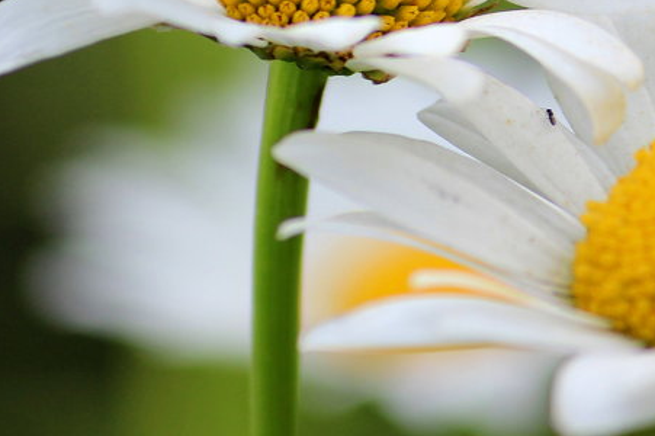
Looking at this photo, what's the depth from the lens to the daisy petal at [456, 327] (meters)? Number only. 0.12
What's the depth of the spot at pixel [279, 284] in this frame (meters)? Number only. 0.13
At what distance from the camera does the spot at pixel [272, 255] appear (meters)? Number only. 0.13
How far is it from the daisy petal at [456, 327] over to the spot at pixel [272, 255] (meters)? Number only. 0.02
